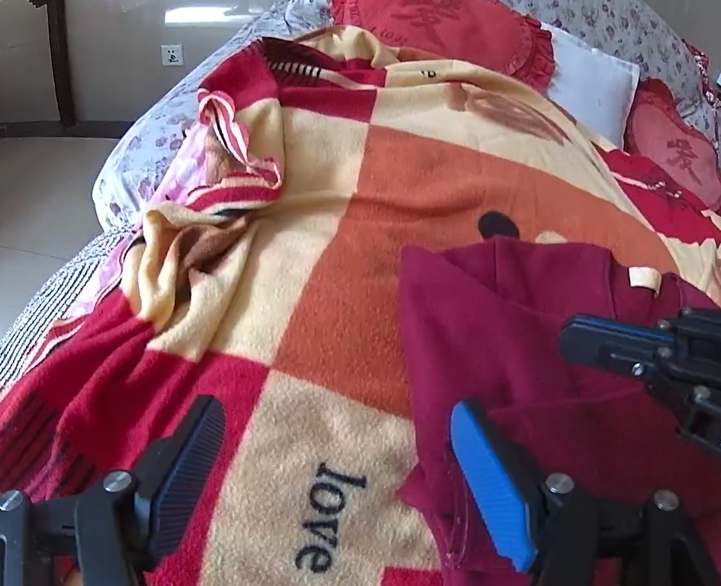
The pale label at [644, 277] and the dark red garment at [521, 348] are 17.4 centimetres apart.
Judging by eye, the blanket at [288, 257] is 23.5 centimetres from the camera.
From the viewpoint, point [607, 78] is farther than the pale label at [644, 277] by approximately 37.6 centimetres.
Measured from the camera, the farther of the dark red garment at [521, 348] and point [210, 97] is point [210, 97].
